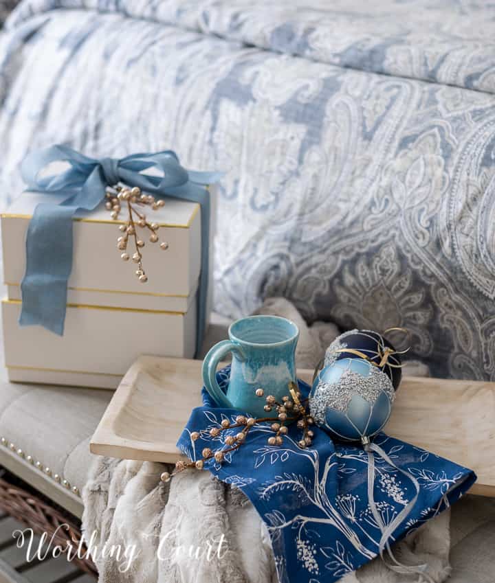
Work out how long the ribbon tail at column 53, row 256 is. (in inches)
8.2 inches
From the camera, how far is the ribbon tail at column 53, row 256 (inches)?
53.5 inches
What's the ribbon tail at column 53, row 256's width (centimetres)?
5.9 centimetres
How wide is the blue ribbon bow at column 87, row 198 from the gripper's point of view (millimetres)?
285 millimetres
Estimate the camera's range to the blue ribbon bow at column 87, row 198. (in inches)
54.5 inches
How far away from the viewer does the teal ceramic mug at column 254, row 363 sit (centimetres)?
125.2 centimetres
